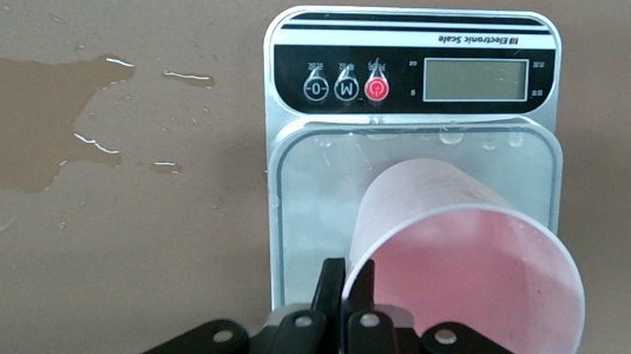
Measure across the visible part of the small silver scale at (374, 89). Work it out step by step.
Physical size ≈ 14.2 cm
Opposite edges: (268, 157), (560, 149)
Apparent size = √((560 − 268)² + (157 − 149)²) = 292 px
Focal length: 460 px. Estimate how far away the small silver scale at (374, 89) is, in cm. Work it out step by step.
Distance from the camera = focal length × physical size ÷ apparent size = 460 × 14.2 ÷ 292 = 22.4 cm
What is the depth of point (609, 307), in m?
0.287
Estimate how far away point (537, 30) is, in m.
0.229
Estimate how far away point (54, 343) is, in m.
0.244
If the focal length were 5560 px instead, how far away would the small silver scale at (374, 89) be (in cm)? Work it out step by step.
Distance from the camera = focal length × physical size ÷ apparent size = 5560 × 14.2 ÷ 292 = 270.4 cm
